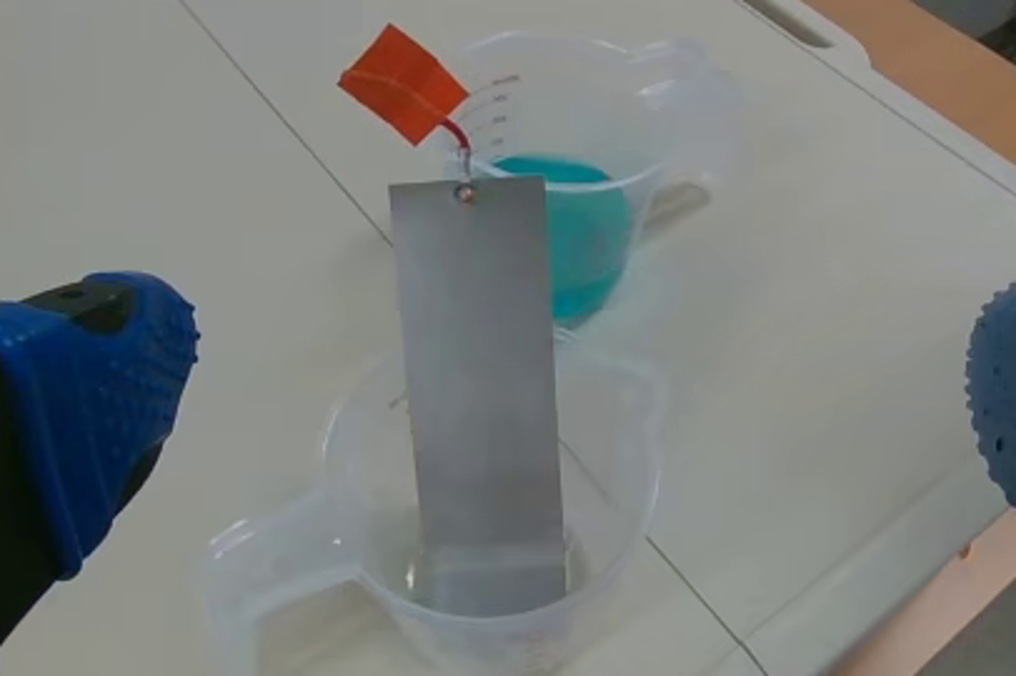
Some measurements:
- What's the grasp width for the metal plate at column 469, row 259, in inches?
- Looks like 1.7in.
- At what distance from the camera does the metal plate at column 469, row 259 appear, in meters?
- I'd estimate 0.278m.
